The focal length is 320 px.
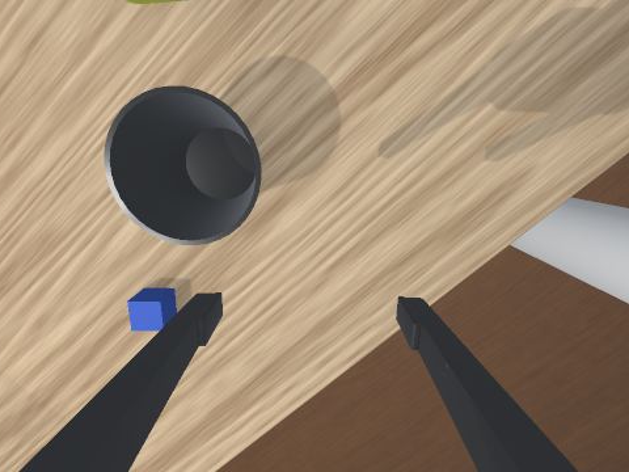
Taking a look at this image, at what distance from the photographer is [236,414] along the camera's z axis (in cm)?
30.9

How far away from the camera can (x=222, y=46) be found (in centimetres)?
22.8

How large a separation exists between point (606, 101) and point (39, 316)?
48.4 cm

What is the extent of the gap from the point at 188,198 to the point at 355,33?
0.165 m

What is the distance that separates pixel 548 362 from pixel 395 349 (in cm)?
63.7

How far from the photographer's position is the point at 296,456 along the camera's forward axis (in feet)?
4.816

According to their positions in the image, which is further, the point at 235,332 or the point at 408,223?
the point at 235,332

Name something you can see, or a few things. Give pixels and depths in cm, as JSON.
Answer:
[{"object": "cube", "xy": [151, 308], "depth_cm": 25.2}, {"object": "cup", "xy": [182, 165], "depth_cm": 24.1}]

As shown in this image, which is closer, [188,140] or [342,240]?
[188,140]

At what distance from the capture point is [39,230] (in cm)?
26.3

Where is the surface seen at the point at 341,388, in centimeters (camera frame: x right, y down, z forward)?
(11.4, 64.6, 137.2)

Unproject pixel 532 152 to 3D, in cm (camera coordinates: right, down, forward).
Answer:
(16.5, -6.3, 24.4)

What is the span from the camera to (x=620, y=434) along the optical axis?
142.2cm

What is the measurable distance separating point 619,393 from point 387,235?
1.786 meters

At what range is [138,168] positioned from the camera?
196 millimetres

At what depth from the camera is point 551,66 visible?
22.9 cm

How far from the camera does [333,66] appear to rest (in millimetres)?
230
